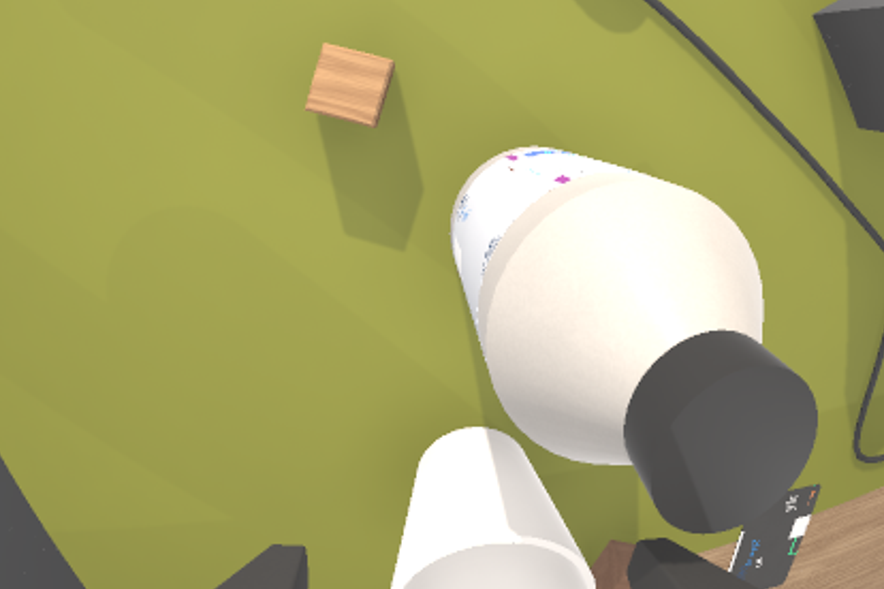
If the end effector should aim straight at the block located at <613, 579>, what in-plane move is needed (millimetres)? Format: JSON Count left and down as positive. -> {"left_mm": -100, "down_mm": 133}
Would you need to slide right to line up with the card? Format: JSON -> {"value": true}
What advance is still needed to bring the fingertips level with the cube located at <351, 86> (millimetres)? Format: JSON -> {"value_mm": 117}
